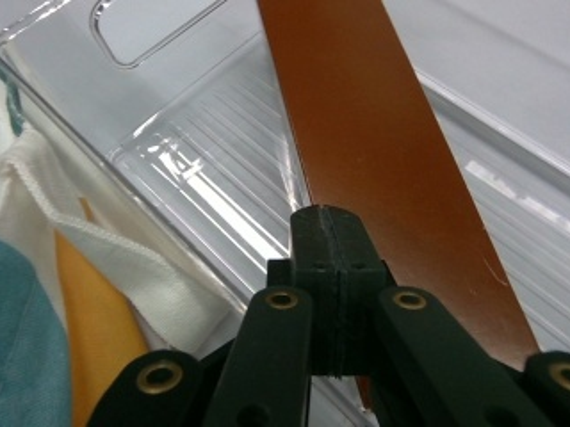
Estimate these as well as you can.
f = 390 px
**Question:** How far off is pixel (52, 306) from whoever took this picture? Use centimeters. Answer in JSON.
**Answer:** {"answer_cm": 12.5}

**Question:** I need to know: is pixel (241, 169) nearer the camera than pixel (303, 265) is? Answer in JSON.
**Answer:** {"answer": false}

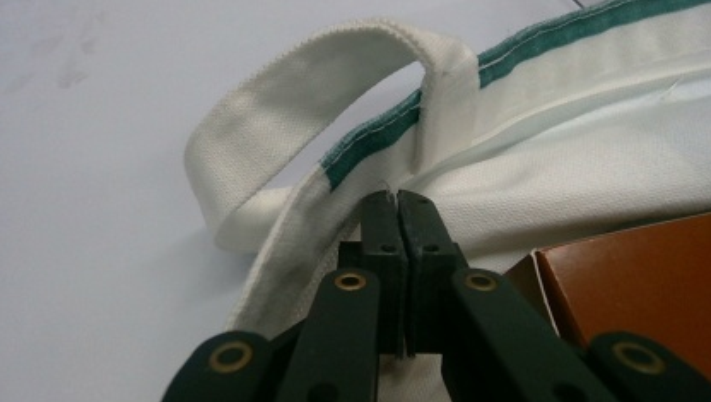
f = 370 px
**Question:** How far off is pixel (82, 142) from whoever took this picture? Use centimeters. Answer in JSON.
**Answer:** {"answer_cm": 15.8}

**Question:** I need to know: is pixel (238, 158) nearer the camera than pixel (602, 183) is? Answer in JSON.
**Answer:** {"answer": true}

